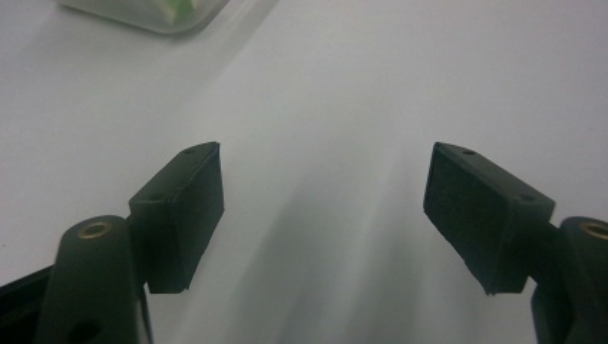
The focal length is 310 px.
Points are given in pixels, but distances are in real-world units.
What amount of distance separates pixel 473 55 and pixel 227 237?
0.149 m

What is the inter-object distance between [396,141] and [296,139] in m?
0.045

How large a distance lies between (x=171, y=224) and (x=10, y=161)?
0.145 meters

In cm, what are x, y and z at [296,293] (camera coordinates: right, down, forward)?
(-0.3, 4.4, 11.2)

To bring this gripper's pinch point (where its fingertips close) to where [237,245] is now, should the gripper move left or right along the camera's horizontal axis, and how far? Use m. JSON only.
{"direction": "left", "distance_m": 0.036}

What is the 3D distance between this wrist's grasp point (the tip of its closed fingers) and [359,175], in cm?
2.5

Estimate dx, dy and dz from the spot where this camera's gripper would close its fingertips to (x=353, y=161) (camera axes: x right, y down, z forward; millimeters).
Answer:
(12, -7, 24)

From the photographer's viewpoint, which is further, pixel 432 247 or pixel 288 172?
pixel 288 172

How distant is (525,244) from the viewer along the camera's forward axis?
2.73 inches

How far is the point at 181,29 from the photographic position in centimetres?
18.2

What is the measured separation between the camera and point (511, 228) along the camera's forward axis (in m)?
0.069

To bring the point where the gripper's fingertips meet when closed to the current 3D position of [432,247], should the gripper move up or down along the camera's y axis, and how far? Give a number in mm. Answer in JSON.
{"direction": "down", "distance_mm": 26}

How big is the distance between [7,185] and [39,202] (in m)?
0.023

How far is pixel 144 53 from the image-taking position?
7.28 inches

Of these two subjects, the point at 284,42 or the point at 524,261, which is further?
the point at 284,42

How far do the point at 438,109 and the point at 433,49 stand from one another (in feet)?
0.131

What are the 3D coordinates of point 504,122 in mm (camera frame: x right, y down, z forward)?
(89, -22, 137)

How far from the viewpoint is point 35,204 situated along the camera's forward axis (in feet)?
0.468

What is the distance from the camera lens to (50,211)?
0.459ft

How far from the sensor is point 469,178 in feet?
0.263

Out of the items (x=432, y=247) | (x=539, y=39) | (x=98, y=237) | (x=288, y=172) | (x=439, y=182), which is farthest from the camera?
(x=539, y=39)

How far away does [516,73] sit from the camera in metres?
0.149

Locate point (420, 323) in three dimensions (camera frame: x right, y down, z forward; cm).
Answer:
(3.9, 5.1, 10.4)

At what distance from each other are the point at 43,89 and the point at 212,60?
0.101 m

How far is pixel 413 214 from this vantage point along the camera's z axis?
122 mm

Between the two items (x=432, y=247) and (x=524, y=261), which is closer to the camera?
(x=524, y=261)

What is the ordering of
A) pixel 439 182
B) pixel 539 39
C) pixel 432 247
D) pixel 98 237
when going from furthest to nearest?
pixel 539 39 > pixel 432 247 > pixel 439 182 > pixel 98 237
